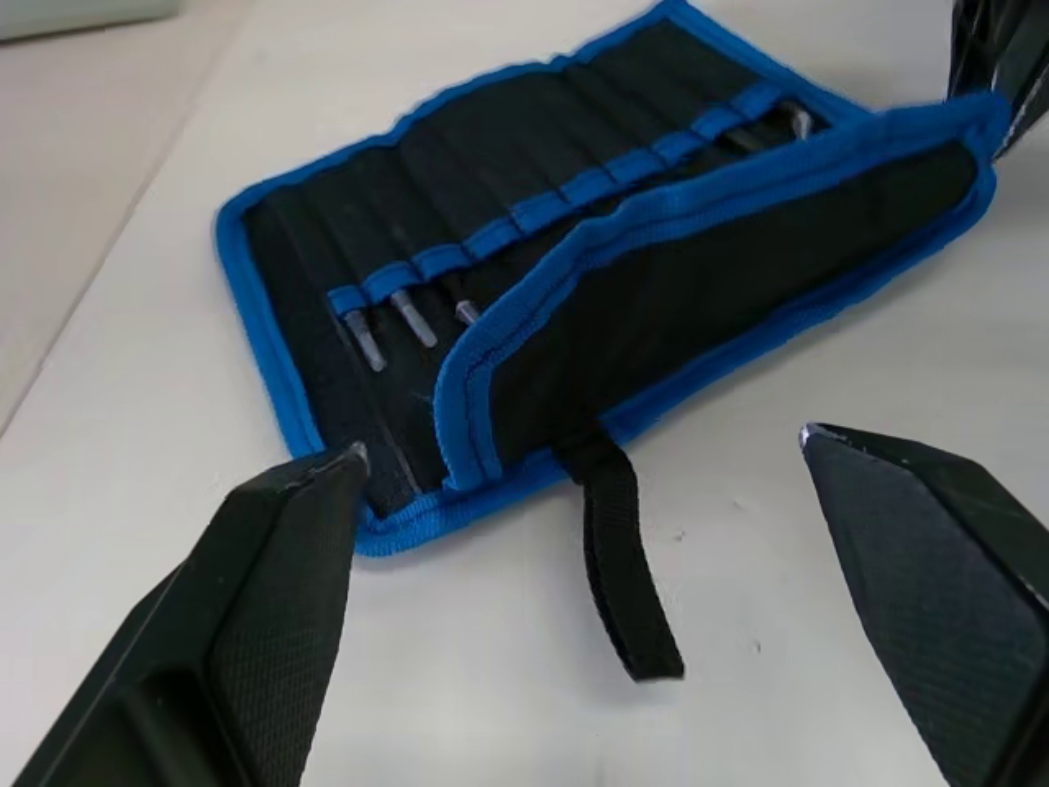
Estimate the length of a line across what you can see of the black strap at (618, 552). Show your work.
True size ≈ 5.7 cm
Edges: (589, 437), (650, 680)
Apparent size = √((650 − 589)² + (680 − 437)²) = 251 px
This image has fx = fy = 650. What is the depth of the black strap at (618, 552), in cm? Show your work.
Depth = focal length × true size ÷ apparent size = 650 × 5.7 ÷ 251 = 14.8 cm
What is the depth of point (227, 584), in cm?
6.2
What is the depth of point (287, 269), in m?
0.21
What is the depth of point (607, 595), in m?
0.14
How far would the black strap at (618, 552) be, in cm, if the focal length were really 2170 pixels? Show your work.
Depth = focal length × true size ÷ apparent size = 2170 × 5.7 ÷ 251 = 49.3 cm
